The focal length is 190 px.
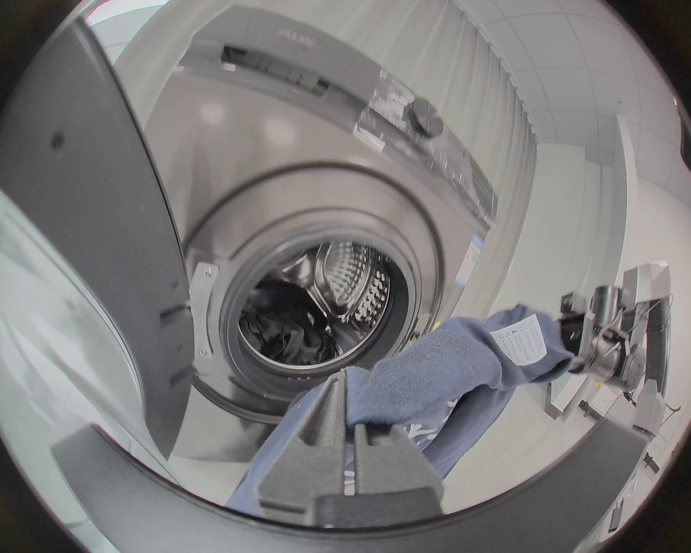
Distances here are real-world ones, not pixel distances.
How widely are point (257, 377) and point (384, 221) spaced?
0.310m

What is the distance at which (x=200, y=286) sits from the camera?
0.181 m

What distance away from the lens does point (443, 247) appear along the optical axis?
31.6 centimetres

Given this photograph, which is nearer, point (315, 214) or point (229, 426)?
point (315, 214)

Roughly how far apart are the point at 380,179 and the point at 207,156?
0.199m

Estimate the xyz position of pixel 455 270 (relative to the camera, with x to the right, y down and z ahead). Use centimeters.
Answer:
(23.1, -1.3, 35.8)

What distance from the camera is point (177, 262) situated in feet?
0.386

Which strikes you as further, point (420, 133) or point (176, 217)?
point (420, 133)

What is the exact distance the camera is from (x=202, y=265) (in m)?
0.177

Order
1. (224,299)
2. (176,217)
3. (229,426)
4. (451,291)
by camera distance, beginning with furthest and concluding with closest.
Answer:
(451,291)
(229,426)
(224,299)
(176,217)

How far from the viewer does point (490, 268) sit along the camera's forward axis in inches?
63.27

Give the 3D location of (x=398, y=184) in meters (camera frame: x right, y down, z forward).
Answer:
(0.073, -0.127, 0.234)

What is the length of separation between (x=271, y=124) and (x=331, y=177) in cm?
8.8

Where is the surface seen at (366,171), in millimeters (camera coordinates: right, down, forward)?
(26, -130, 211)

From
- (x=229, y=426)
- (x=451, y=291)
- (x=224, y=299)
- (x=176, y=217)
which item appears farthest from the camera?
(x=451, y=291)

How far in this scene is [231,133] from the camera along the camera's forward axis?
137mm

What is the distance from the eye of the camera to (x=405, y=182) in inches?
9.26

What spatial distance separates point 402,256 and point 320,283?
336mm

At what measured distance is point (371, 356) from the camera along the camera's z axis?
390 millimetres

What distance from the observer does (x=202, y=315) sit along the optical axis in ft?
0.630

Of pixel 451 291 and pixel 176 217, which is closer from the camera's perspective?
pixel 176 217

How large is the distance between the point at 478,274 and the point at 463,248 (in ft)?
5.089

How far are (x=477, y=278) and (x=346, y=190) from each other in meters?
1.808
